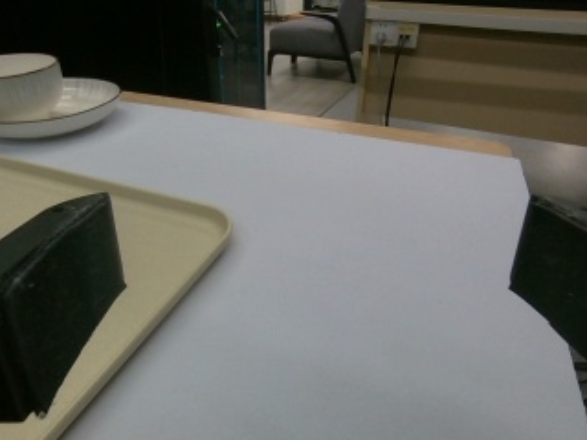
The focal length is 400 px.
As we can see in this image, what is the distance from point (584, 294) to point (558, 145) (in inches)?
97.64

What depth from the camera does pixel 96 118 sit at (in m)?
0.451

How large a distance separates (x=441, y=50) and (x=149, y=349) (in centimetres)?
134.9

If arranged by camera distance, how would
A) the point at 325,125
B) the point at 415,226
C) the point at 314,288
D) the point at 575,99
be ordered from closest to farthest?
the point at 314,288 → the point at 415,226 → the point at 325,125 → the point at 575,99

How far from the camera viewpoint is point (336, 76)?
3.328m

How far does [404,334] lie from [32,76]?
0.433 meters

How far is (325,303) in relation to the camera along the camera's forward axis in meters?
0.233

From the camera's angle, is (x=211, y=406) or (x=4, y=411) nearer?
(x=4, y=411)

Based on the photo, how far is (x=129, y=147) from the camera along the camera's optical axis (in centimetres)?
42.8

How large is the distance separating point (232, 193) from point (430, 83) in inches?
47.76

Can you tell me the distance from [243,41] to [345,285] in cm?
174.4

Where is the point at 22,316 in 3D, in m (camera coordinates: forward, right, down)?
(0.061, -0.041, 0.015)

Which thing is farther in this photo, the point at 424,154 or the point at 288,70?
the point at 288,70

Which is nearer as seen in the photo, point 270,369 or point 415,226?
point 270,369

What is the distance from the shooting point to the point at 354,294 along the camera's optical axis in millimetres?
240

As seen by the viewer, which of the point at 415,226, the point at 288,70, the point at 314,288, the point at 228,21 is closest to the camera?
the point at 314,288

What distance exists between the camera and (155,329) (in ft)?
0.719

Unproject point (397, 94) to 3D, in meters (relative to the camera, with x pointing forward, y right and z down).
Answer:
(1.418, 0.370, -0.448)

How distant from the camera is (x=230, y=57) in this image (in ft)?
5.617

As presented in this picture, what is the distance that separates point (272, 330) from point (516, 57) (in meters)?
1.322

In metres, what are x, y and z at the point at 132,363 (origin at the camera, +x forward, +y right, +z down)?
(0.198, -0.080, 0.072)

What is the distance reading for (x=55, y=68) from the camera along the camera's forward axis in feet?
1.400

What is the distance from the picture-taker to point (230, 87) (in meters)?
1.776
